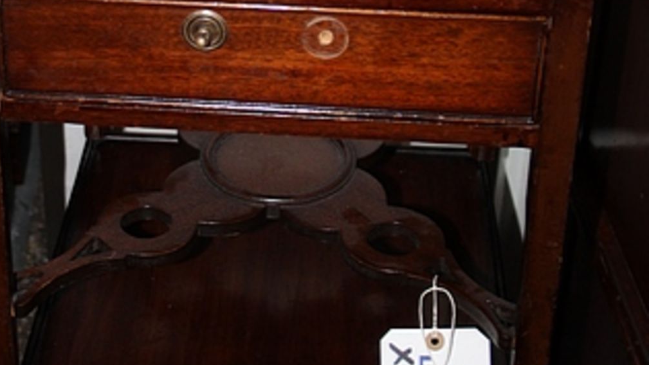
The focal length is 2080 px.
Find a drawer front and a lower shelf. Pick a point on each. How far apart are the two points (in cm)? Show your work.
Drawer front: at (267, 54), depth ≈ 115.7 cm
Lower shelf: at (232, 343), depth ≈ 133.9 cm
Gap across the image ≈ 20.1 cm
Depth gap = 133.9 − 115.7 = 18.2 cm
Straight-line distance = √(gap across the image² + depth gap²) = √(20.1² + 18.2²) = 27.1 cm
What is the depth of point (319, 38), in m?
1.149
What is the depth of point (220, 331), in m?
1.349
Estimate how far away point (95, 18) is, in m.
1.159
